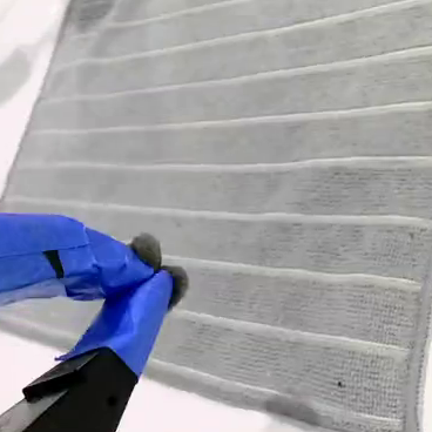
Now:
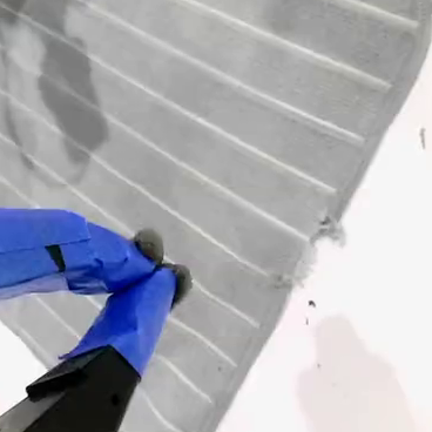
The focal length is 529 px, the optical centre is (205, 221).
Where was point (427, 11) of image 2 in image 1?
out of view
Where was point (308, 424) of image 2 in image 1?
out of view
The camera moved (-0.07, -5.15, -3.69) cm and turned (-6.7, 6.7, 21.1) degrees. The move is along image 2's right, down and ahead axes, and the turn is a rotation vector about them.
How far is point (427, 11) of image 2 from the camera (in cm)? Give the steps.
In image 1: out of view, so can't triangulate
Estimated depth ≈ 21.6 cm
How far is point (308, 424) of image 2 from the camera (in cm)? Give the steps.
In image 1: out of view, so can't triangulate
Estimated depth ≈ 24.5 cm
